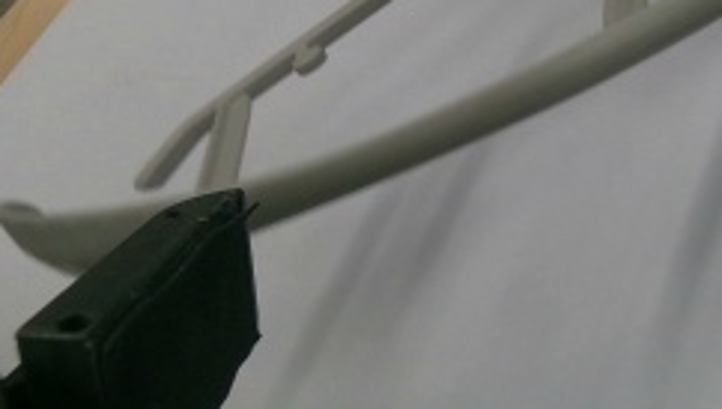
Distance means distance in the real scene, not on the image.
Input: Let me check the distance from the spot at (511, 353) to the spot at (296, 120). Tell me briefly.
Output: Roughly 14.9cm in a straight line.
Input: does the camera sit more than 22cm from the spot at (398, 10)
Output: yes
Input: Estimate how far the spot at (431, 231) lies from the spot at (49, 365) in the physical scene. Tell me briefly.
Output: roughly 19.0cm
Input: Find the depth of the spot at (443, 91). Answer in a sentence.
Output: The camera is 27.7cm from the spot at (443, 91).
